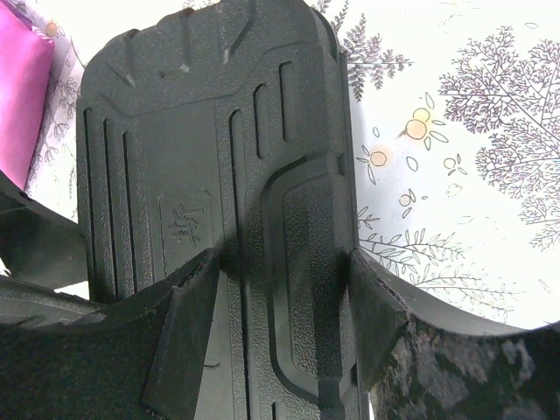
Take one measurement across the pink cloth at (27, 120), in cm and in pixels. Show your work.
True span ≈ 12.3 cm
Edges: (27, 20), (27, 178)
Apparent span = 178 - 20 = 158 px
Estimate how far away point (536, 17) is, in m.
0.16
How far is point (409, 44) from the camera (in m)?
0.18
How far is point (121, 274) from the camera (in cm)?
17.2
